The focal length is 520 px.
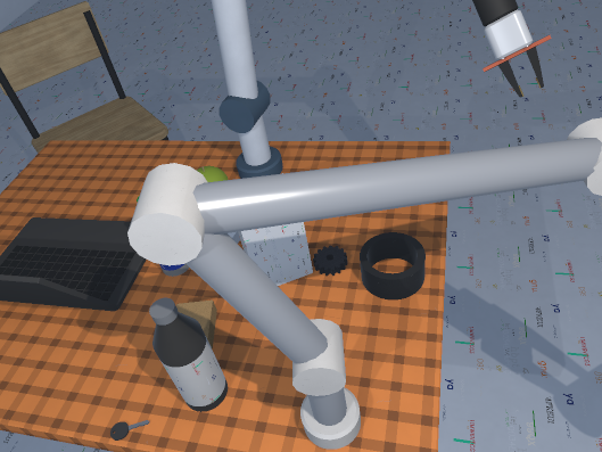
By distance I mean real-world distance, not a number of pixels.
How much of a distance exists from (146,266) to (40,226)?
0.284m

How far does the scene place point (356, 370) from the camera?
0.713 metres

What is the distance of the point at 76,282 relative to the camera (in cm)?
90.1

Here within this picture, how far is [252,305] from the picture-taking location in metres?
0.465

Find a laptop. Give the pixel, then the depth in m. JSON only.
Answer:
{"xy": [50, 256], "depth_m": 0.965}

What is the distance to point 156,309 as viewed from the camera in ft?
1.949

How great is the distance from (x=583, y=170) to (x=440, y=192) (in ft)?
0.532

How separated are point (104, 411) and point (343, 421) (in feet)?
1.130

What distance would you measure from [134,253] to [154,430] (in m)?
0.352

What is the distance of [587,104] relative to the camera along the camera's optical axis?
2.457m

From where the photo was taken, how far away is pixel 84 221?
1028mm

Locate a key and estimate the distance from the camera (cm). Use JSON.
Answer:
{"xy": [124, 429], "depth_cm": 69.2}

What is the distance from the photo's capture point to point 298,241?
2.626ft

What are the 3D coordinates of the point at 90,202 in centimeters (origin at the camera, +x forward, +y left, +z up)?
(109.4, 44.8, 5.0)

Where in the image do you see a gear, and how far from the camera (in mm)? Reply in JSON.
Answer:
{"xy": [330, 260], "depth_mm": 870}

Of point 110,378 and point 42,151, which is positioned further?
point 42,151

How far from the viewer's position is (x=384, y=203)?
0.458 metres

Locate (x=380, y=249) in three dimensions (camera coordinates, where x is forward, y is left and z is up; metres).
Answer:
(0.838, -0.128, -0.039)

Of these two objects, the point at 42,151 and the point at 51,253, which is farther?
the point at 42,151

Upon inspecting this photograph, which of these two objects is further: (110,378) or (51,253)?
(51,253)
